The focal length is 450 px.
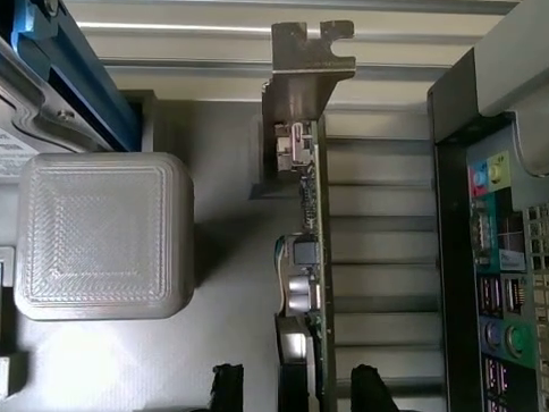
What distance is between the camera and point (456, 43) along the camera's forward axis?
0.244 metres

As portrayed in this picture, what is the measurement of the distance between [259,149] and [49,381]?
14.2cm

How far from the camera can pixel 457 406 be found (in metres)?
0.201

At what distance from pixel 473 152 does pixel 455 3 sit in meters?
0.095

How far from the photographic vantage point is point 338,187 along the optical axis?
0.748 feet

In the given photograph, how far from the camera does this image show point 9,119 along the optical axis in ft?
0.394

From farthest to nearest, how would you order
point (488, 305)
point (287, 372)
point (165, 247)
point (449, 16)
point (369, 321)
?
point (449, 16)
point (369, 321)
point (488, 305)
point (287, 372)
point (165, 247)

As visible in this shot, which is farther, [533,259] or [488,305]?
[488,305]

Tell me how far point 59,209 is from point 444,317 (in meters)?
0.183

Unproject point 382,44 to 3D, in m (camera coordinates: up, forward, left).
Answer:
(0.086, 0.241, -0.058)

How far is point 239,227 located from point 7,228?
0.360 ft

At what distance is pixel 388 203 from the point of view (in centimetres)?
22.8

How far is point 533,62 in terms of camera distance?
14.8 centimetres

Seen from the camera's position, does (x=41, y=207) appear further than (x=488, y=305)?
No

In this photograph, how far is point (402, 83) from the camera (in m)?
0.238

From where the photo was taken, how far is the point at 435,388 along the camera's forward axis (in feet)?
0.710

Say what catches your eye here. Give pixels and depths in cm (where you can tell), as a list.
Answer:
- grey block (103,230): 7.2 cm
- grey holder tray (217,318): 20.9 cm
- gpu (309,217)

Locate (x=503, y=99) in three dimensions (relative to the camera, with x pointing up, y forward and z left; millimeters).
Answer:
(39, 167, -85)
